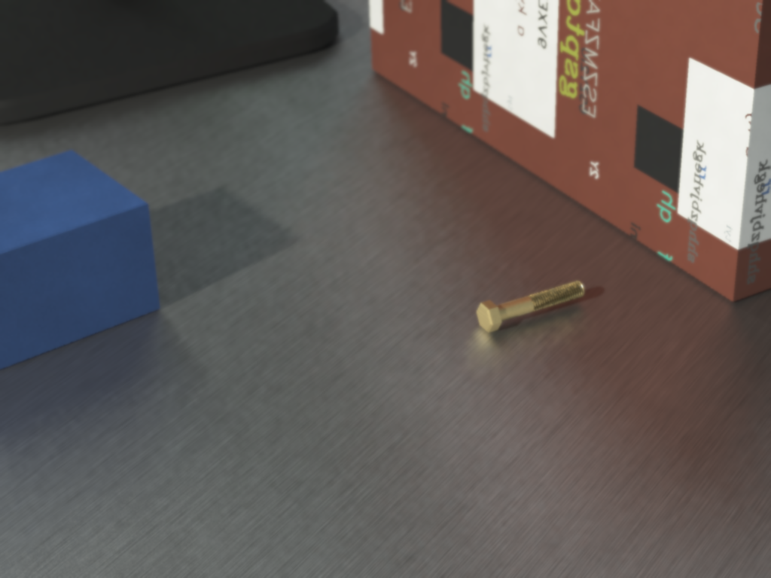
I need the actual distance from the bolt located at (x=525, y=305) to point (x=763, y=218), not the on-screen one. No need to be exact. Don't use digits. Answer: seven centimetres
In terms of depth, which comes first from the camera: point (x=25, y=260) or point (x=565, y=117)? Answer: point (x=25, y=260)
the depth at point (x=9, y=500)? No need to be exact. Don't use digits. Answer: forty centimetres
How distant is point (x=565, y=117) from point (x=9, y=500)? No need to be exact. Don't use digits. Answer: twenty-two centimetres
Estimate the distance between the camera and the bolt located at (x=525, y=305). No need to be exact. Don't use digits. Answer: forty-seven centimetres
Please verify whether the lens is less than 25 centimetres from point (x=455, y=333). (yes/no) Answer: no
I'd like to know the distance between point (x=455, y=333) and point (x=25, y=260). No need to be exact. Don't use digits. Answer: twelve centimetres
